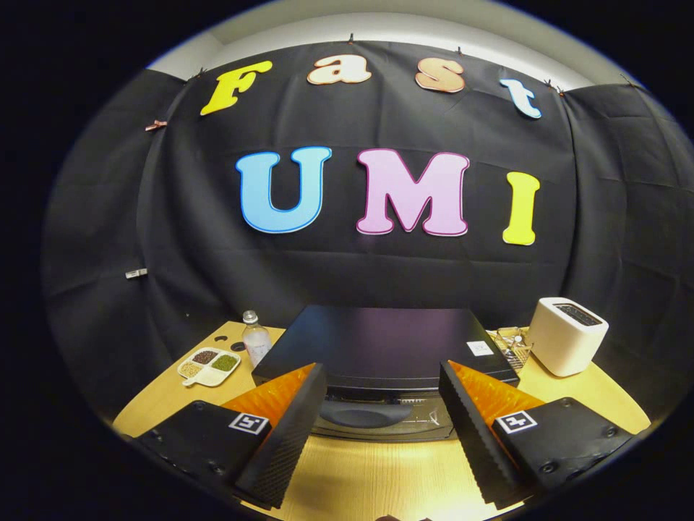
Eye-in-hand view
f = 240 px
**Depth estimate for the flat-topped black toaster oven @ (382, 344), please. I need it in cm. Digits only.**
30.6

**Which is nearer to us in this shot, pixel (309, 346) or pixel (470, 360)?**
pixel (470, 360)

**What's the z-distance of pixel (296, 202) from the camera (cm)? Digits only.**
72.6

**Where along the depth axis is pixel (275, 185), counting from the camera (cm)? Digits only.**
71.7

**whether pixel (452, 166) is farther from the viewer than pixel (397, 312)
Yes or no?**
yes

